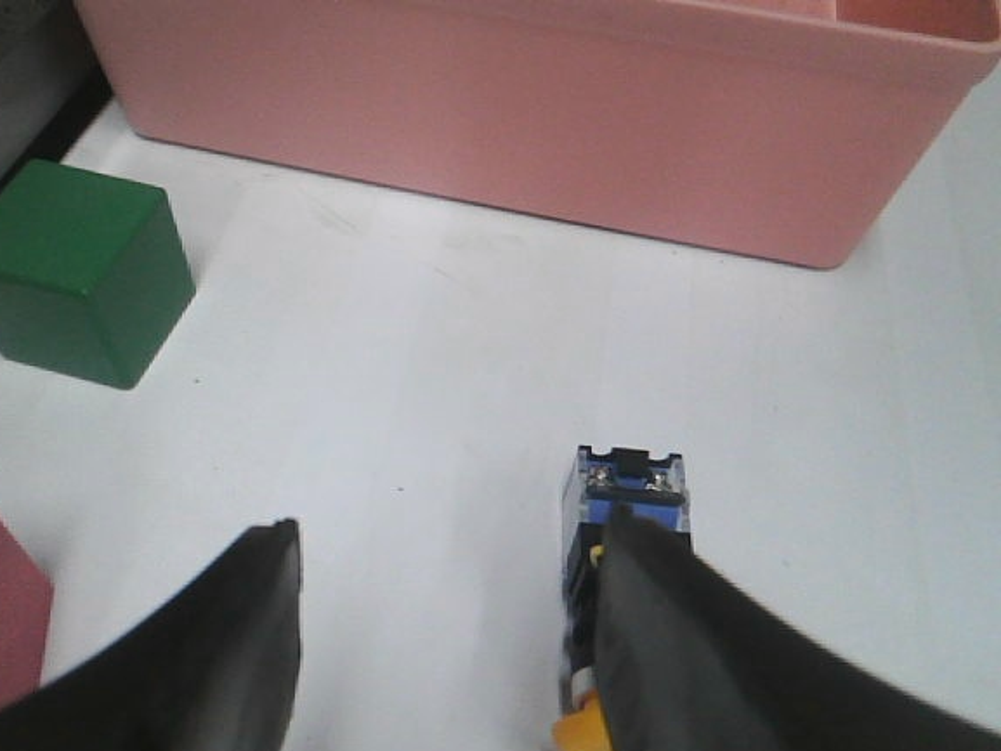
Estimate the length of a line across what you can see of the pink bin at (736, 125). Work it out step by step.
Actual size ≈ 29.1 cm
Edge pixels: (141, 133), (937, 133)
Apparent size = 937 − 141 = 796 px
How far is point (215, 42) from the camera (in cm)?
30.0
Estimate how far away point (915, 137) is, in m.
0.271
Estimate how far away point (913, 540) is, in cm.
26.1
